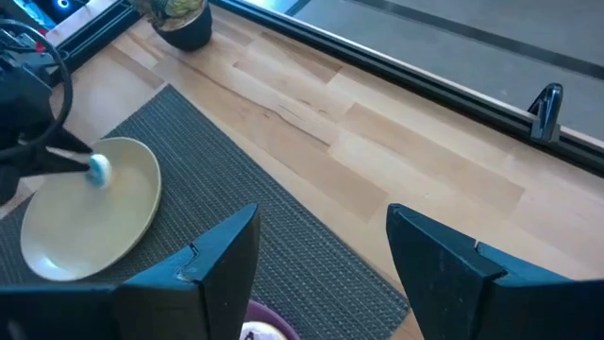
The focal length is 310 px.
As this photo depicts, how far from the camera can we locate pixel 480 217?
12.67 inches

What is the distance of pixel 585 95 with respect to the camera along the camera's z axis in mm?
1285

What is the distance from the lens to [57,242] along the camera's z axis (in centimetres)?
39.8

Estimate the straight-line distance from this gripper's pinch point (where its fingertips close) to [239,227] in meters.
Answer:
0.04

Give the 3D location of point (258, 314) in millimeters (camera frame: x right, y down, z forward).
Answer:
(-40, 137, 294)

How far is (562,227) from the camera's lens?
0.992 feet

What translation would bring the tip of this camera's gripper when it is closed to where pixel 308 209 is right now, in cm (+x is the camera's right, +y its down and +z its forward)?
(-0.1, 2.7, 25.5)

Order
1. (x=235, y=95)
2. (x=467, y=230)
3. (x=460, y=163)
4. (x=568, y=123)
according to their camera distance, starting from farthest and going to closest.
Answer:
1. (x=568, y=123)
2. (x=235, y=95)
3. (x=460, y=163)
4. (x=467, y=230)

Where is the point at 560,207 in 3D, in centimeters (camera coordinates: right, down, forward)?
(26.5, 3.8, 31.2)

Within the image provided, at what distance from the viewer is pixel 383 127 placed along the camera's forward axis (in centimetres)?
39.7

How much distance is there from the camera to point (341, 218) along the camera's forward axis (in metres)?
0.35

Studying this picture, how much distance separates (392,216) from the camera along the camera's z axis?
0.10 m

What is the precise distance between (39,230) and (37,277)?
58 millimetres

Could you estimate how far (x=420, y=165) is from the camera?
0.36 meters

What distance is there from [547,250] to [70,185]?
583 mm

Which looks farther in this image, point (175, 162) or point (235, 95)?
point (235, 95)

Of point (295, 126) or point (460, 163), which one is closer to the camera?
point (460, 163)

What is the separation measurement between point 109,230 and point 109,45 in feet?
1.33

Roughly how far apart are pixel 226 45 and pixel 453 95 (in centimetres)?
37.4

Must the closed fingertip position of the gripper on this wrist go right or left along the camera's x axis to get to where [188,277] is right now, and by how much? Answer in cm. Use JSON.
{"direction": "left", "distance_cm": 3.2}

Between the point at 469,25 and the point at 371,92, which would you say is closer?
the point at 371,92

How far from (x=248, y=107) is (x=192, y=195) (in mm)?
152

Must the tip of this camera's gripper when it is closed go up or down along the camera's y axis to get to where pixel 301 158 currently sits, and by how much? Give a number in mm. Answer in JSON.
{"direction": "up", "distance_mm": 34}

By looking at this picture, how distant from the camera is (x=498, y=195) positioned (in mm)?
328

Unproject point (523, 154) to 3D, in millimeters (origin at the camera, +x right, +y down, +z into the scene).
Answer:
(251, -18, 344)

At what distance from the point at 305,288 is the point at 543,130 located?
30.1 cm

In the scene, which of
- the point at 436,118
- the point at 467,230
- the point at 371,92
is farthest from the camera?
the point at 371,92
